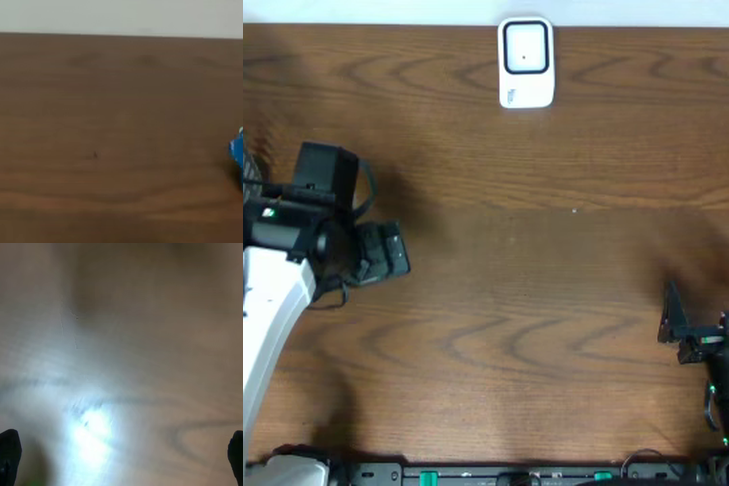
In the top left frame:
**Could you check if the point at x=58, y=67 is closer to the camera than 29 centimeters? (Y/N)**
N.

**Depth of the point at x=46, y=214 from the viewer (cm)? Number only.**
32.0

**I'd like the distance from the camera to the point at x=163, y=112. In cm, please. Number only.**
45.5

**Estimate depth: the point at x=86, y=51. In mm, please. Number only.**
554

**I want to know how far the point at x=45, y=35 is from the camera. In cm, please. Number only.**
58.6

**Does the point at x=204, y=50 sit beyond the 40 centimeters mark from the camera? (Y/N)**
Y.

